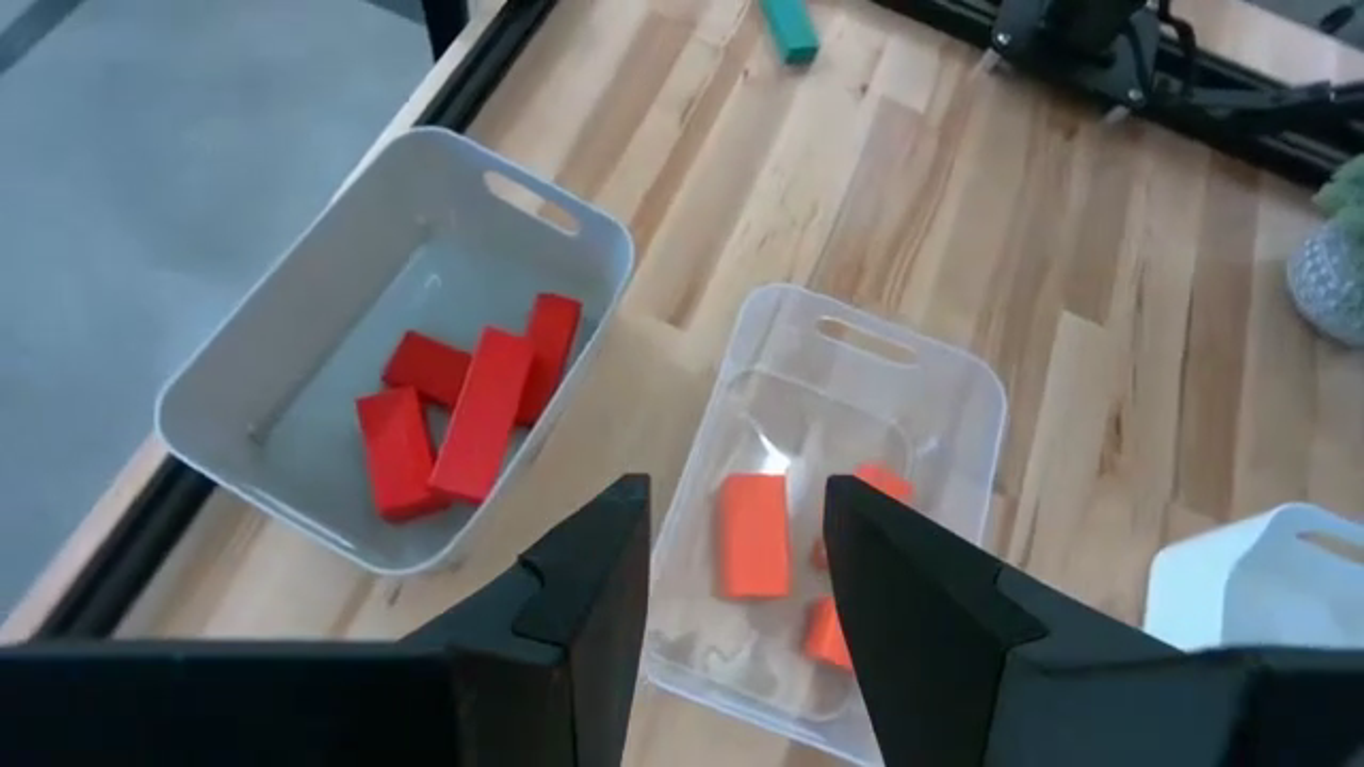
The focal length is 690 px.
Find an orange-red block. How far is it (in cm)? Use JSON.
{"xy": [465, 469], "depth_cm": 32.9}
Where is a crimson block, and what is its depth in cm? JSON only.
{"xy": [557, 312], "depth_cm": 38.6}
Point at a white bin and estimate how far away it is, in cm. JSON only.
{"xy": [423, 256], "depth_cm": 40.1}
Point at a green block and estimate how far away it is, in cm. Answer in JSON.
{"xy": [798, 50], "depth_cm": 49.1}
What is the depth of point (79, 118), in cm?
127.0
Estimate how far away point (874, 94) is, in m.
0.500
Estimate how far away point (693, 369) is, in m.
0.406
